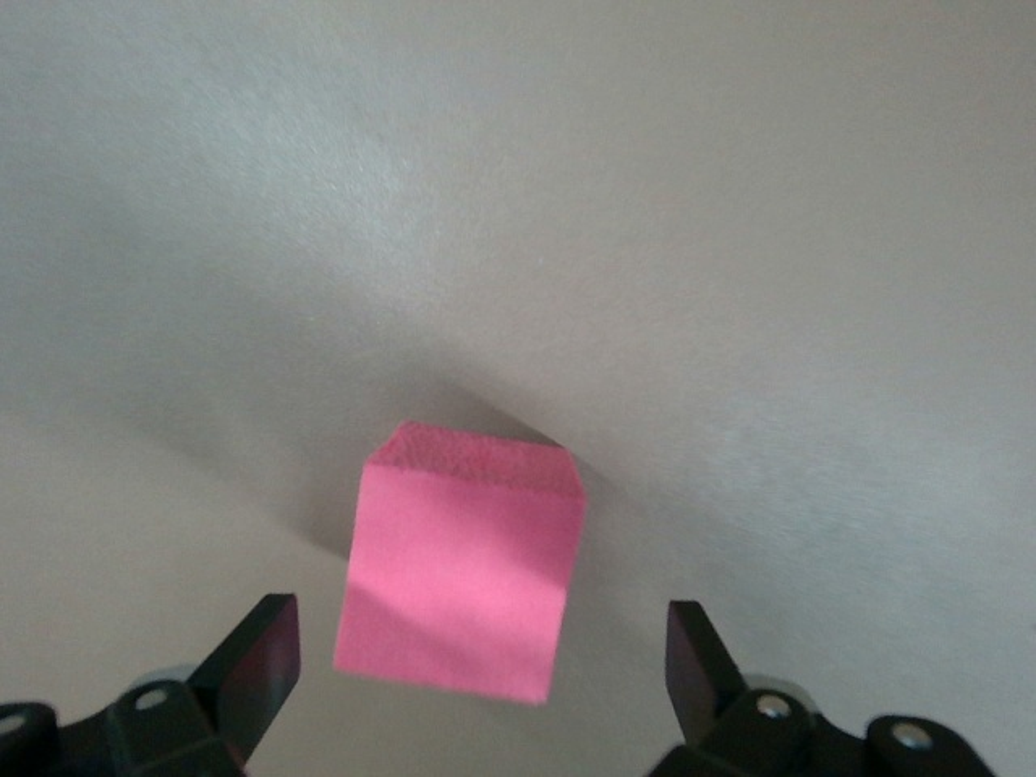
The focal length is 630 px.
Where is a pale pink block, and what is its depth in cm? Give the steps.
Position in the image: (470, 518)
Edge pixels: (354, 543), (569, 579)
Size in pixels = sqrt((569 - 354)^2 + (579 - 543)^2) = 218 px
Actual size ≈ 5.8 cm
Distance from the camera = focal length * actual size / size in pixels = 630 * 5.8 / 218 = 16.8 cm
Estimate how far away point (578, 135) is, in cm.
21.2
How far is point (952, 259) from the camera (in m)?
0.219
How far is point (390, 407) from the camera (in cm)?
22.3
